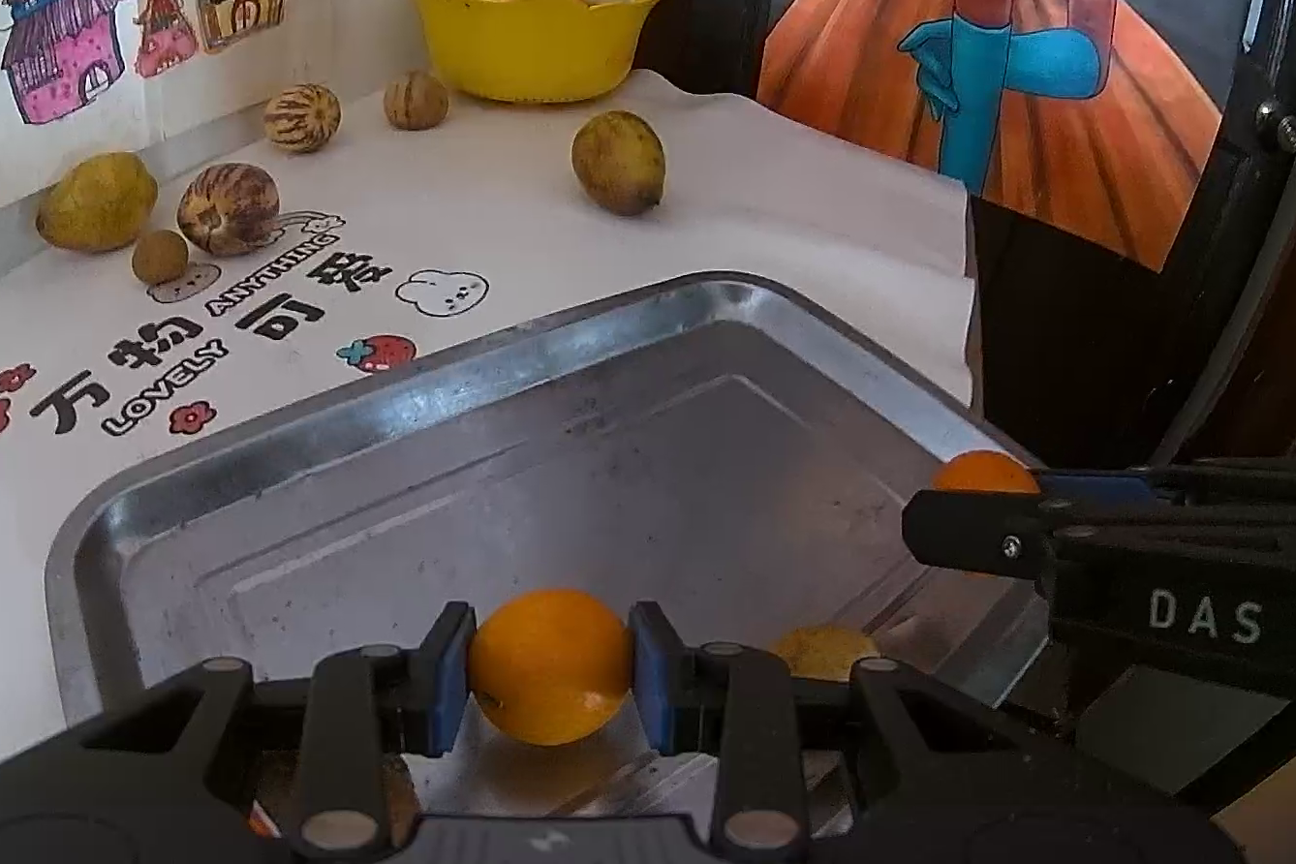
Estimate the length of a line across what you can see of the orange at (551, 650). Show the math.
Real size ≈ 3.2 cm
Opposite edges: (551, 589), (551, 747)
Size in pixels = 747 - 589 = 158 px
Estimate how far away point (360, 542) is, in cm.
21.0
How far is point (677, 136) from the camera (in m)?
0.50
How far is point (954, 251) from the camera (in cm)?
40.3
